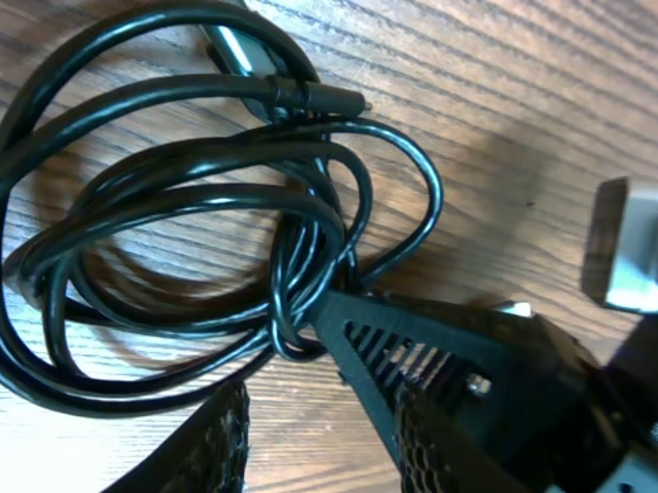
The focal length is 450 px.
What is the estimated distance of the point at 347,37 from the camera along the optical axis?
0.13 meters

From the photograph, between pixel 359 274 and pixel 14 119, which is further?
pixel 359 274

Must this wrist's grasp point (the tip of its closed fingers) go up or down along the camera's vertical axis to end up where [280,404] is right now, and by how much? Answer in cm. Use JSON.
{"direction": "down", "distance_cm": 3.8}

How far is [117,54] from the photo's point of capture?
112 mm

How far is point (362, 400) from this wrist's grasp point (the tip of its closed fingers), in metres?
0.07

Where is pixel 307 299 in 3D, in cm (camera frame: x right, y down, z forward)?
(-0.8, 1.9, 15.8)

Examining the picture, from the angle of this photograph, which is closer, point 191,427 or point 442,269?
point 191,427

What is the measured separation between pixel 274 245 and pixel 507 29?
10.9 centimetres

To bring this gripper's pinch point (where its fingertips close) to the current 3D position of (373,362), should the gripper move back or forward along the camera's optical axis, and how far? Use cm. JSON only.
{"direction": "forward", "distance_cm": 6.2}

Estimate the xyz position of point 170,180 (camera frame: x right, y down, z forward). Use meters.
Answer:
(-0.036, -0.015, 0.100)

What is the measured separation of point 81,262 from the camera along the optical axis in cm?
12.1

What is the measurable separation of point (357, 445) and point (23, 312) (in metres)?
0.18

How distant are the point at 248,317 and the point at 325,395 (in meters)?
0.08

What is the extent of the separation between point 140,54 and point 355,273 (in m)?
0.10

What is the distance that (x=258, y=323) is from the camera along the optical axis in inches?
6.33

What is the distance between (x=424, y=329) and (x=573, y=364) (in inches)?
1.86

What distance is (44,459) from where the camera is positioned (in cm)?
16.5

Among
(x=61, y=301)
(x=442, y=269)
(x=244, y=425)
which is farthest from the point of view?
(x=442, y=269)

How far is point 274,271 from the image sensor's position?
0.477ft

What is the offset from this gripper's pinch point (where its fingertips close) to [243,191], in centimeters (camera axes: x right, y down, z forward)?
(-1.9, -4.7, 0.9)

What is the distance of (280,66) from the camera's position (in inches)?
4.52

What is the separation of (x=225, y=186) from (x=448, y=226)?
114 mm

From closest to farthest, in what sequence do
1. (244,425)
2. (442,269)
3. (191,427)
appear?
(191,427) → (244,425) → (442,269)

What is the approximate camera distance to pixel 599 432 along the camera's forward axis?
0.12 meters

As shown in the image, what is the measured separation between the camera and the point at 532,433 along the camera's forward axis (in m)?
0.13

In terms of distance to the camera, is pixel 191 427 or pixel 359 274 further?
pixel 359 274

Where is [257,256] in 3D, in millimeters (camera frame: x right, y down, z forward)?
(-25, 4, 158)
